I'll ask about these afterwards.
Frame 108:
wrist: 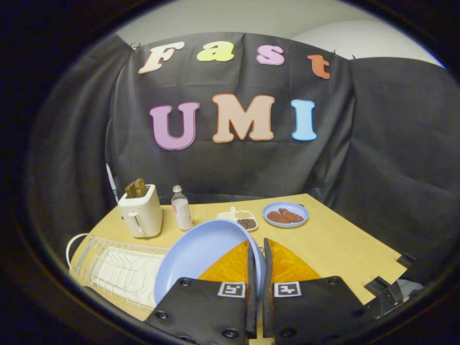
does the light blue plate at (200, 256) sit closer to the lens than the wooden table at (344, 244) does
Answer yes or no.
yes
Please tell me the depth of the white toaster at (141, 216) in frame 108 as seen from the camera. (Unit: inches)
Around 17.4 inches.
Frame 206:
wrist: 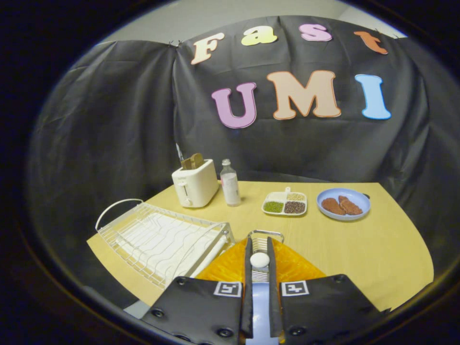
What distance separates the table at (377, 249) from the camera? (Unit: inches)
Estimated at 7.8 inches.
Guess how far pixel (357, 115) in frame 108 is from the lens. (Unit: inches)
29.1 inches.
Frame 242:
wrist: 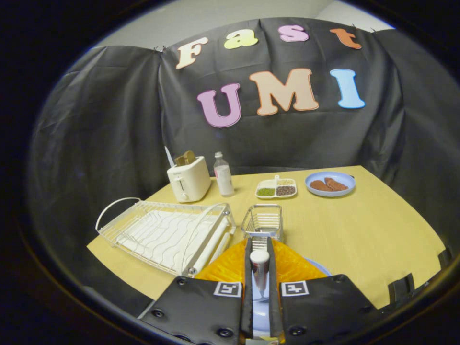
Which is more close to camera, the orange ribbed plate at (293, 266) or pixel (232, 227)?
The orange ribbed plate at (293, 266) is in front.
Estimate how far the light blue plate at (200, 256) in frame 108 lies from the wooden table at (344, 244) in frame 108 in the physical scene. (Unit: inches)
Close to 18.1 inches.
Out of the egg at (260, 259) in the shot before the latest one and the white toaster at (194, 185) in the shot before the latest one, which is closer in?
I'd say the egg.
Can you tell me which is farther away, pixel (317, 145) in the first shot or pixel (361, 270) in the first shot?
Pixel (317, 145) in the first shot is the farther one.
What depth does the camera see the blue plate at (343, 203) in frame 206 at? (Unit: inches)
Depth: 15.9 inches.
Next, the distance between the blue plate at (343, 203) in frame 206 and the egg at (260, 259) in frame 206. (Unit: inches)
They're about 18.4 inches apart.
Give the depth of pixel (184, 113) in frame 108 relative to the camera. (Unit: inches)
Somewhere near 31.0 inches.
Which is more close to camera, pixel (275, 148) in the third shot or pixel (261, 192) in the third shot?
That's pixel (261, 192) in the third shot.
